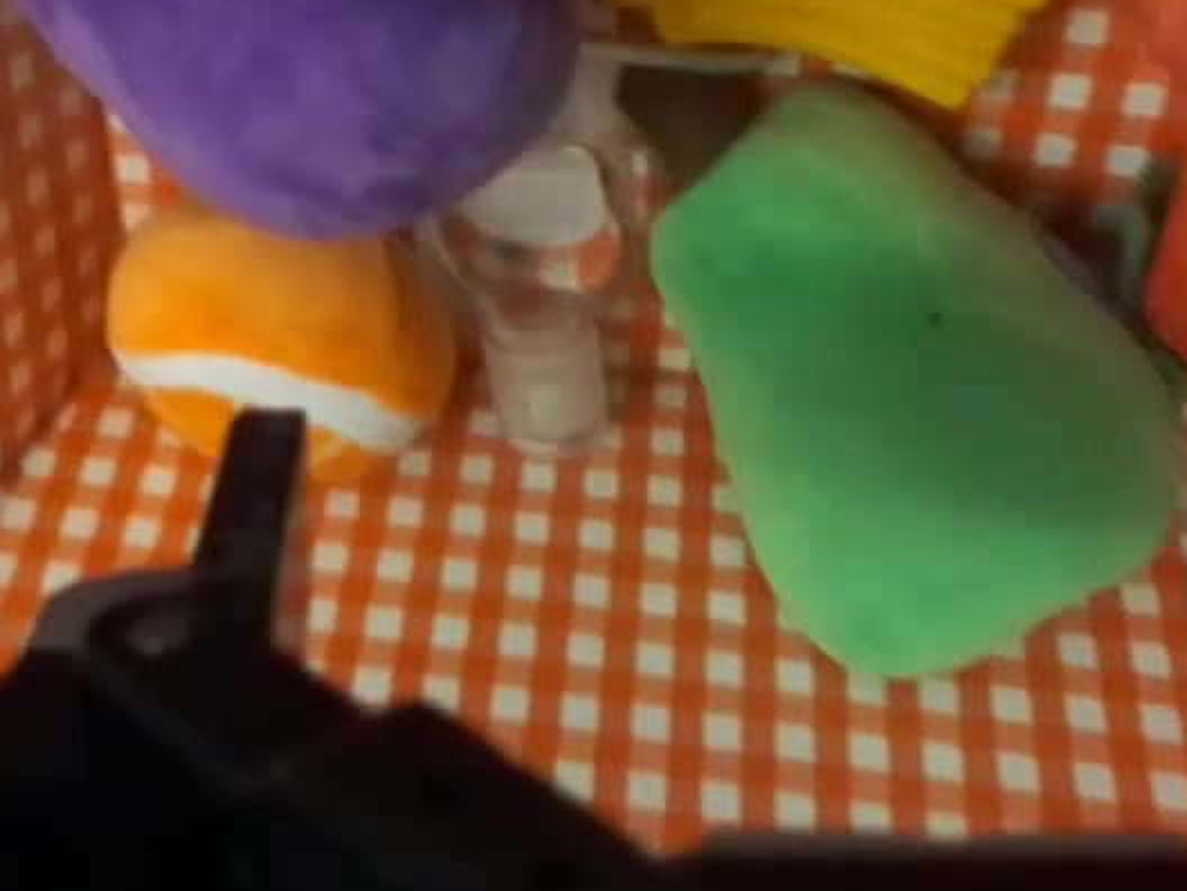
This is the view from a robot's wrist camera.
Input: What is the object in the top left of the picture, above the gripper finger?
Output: A rounded purple plush toy
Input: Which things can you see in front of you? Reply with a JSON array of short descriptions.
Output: ["purple plush toy", "orange-and-white plush toy", "green plush toy", "clear plastic-looking item", "yellow ridged item", "red-and-white checked cloth"]
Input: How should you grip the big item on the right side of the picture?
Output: Close your fingers gently around its narrower end, since it looks soft and will squash under pressure.
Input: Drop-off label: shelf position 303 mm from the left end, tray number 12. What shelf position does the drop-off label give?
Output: The label gives a shelf position of 303 mm from the left end.
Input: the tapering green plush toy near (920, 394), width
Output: 7.8cm
